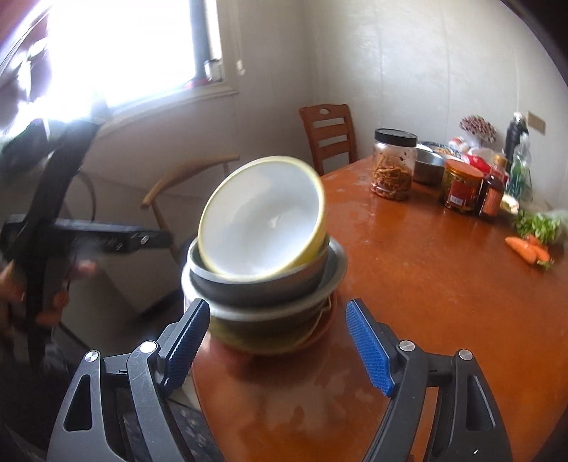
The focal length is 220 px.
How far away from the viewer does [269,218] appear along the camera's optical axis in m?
0.193

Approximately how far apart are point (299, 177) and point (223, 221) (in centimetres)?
7.7

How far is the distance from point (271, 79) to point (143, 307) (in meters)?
1.448

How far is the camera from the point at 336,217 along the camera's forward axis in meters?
0.379

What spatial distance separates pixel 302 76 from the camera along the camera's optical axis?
1.099 meters

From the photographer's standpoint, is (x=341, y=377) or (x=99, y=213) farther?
(x=99, y=213)

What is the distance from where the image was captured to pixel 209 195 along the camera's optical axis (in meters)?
1.039

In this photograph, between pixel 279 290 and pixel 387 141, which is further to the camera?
pixel 387 141

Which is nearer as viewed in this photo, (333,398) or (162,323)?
(333,398)

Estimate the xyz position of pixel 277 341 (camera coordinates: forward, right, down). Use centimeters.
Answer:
(16.6, -0.2, 8.0)

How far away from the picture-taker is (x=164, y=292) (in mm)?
1093

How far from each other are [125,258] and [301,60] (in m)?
1.515

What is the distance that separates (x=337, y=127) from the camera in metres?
1.131

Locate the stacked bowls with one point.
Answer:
[263,263]

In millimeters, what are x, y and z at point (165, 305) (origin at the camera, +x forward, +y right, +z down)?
(1115, -667, 363)

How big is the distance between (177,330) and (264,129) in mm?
1232

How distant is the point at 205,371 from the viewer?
18.4 centimetres

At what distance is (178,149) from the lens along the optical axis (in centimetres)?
84.5
